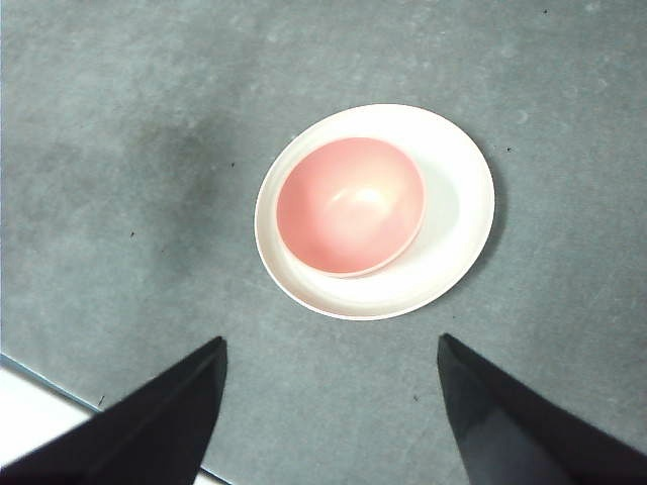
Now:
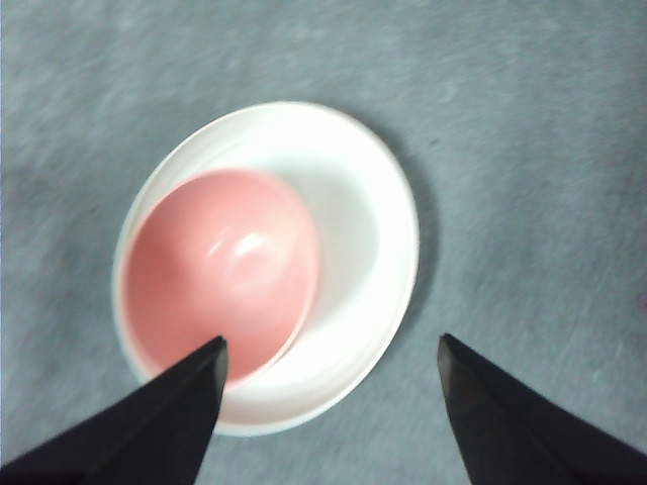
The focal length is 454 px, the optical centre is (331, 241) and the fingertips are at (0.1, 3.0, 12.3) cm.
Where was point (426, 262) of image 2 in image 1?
[495, 229]
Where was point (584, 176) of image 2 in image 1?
[618, 186]
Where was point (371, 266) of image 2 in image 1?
[453, 225]
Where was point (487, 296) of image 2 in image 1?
[539, 258]
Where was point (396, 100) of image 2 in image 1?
[482, 117]
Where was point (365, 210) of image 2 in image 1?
[452, 187]
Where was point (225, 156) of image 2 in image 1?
[353, 133]
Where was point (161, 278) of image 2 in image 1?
[298, 207]
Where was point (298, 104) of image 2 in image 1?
[411, 107]
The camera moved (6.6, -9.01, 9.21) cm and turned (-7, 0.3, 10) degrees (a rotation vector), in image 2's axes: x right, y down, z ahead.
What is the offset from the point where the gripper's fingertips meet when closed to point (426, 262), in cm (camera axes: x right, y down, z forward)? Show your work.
In image 1: (495, 229)
Lens distortion: small
Without the rotation = (495, 229) rotated by (7, -0.3, -10) degrees = (485, 145)
Disparity in y = 145 - 262 = -117 px
Pixels from centre = 145 - 241 = -96 px
Depth = (focal length × move down - pixels from centre × move ahead) / disparity = (454 × (-9.01) - (-96) × 9.21) / (-117) = (-4090.54 - (-884.16)) / (-117) = -3206.38 / (-117) = 27.4 cm
Right of the camera = (x - centre x) × depth / focal length = (426 - 331) × 27.4 / 454 = 5.7 cm
Down from the camera = (y - centre y) × depth / focal length = (262 - 241) × 27.4 / 454 = 1.3 cm
Offset = (right, down, depth) - fingertips = (5.7, 1.3, 27.4) - (0.1, 3.0, 12.3) = (5.6, -1.7, 15.1) cm
Would closing now pinch that exact spot? no
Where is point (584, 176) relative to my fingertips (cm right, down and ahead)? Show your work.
In image 1: (618, 186)
Lens distortion: small
Without the rotation = (618, 186) rotated by (7, -0.3, -10) degrees = (604, 78)
Disparity in y = 78 - 176 = -98 px
Pixels from centre = 78 - 241 = -163 px
Depth = (focal length × move down - pixels from centre × move ahead) / disparity = (454 × (-9.01) - (-163) × 9.21) / (-98) = (-4090.54 - (-1501.23)) / (-98) = -2589.31 / (-98) = 26.4 cm
Right of the camera = (x - centre x) × depth / focal length = (584 - 331) × 26.4 / 454 = 14.7 cm
Down from the camera = (y - centre y) × depth / focal length = (176 - 241) × 26.4 / 454 = -3.8 cm
Offset = (right, down, depth) - fingertips = (14.7, -3.8, 26.4) - (0.1, 3.0, 12.3) = (14.6, -6.8, 14.1) cm
Would closing now pinch that exact spot? no
